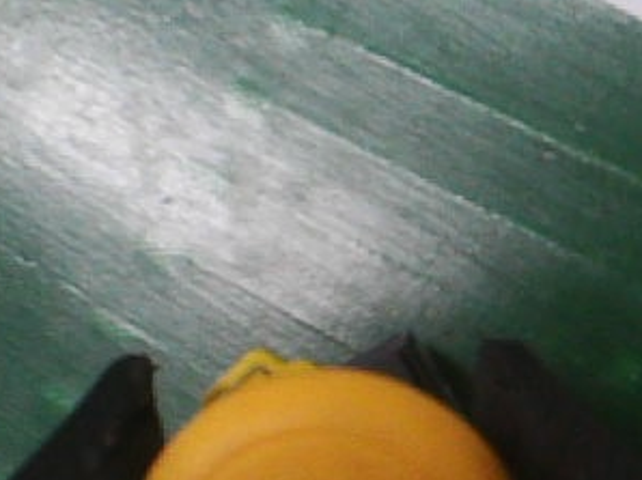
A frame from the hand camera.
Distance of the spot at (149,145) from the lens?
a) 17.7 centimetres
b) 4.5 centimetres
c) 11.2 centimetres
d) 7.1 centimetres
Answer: a
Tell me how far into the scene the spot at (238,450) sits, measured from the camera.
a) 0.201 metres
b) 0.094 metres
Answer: b
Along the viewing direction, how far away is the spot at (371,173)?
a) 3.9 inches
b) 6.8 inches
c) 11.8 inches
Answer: b
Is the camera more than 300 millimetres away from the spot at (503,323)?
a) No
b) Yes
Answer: a
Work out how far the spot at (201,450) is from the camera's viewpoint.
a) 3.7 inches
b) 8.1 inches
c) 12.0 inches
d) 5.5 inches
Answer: a
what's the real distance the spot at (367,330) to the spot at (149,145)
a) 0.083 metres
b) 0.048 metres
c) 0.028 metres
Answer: b
